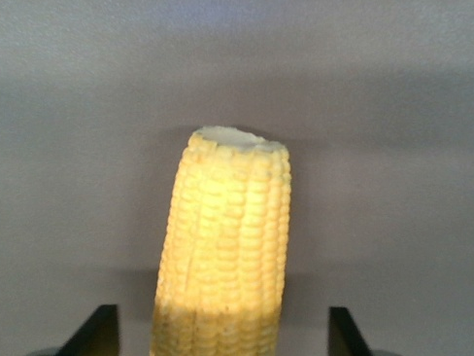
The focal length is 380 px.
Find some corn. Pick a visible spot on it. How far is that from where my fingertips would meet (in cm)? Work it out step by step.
Where the fingertips would meet: pixel (227, 317), depth: about 16.4 cm
Corn: pixel (228, 257), depth: about 12.7 cm
Ahead = object depth - fingertip depth = 12.7 - 16.4 = -3.7 cm
Right of the fingertips: about 0.3 cm
Down from the fingertips: about -3.4 cm
Straight-line distance = sqrt(ahead^2 + right^2 + down^2) = sqrt((-3.7)^2 + 0.3^2 + (-3.4)^2) = 5.0 cm
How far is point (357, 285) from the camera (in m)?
0.170
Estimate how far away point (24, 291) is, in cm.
17.4
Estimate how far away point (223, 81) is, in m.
0.144
